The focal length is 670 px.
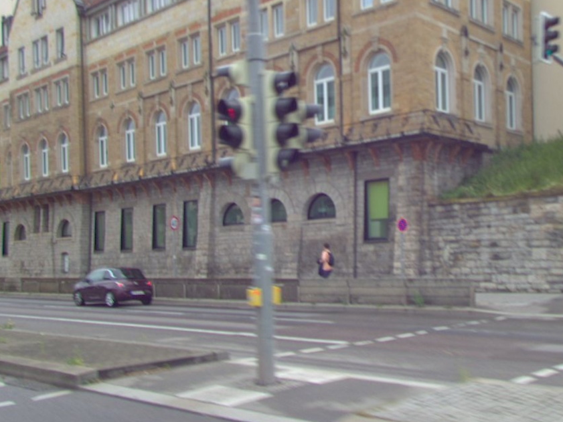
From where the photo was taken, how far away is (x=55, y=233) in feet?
137

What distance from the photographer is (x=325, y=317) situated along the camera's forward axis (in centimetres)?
1802

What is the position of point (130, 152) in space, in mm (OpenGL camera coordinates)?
(-8203, 3072, -37711)

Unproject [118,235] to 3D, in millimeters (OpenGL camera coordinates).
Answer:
(-8929, -1327, -37732)

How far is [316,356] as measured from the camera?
10275 mm

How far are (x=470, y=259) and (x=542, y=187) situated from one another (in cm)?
327

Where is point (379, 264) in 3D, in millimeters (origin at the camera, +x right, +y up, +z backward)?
(3654, -1929, -24493)

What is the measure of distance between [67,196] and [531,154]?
2725 cm

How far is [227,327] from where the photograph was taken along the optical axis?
1558 cm

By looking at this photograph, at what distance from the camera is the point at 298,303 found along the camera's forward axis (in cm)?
2192

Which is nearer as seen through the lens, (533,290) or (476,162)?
(533,290)

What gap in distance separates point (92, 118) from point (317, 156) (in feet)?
60.8

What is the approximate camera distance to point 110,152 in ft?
127

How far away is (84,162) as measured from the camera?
4047cm

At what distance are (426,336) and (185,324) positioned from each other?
698 centimetres

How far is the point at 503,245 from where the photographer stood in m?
21.4

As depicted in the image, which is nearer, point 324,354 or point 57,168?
point 324,354

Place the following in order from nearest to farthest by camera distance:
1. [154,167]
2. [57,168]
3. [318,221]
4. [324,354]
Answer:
[324,354] → [318,221] → [154,167] → [57,168]

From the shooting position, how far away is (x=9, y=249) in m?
46.3

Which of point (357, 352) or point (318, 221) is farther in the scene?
point (318, 221)

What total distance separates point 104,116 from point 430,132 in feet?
70.4

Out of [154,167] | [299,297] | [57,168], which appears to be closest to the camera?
[299,297]

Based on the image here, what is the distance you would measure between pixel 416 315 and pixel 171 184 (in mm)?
19160
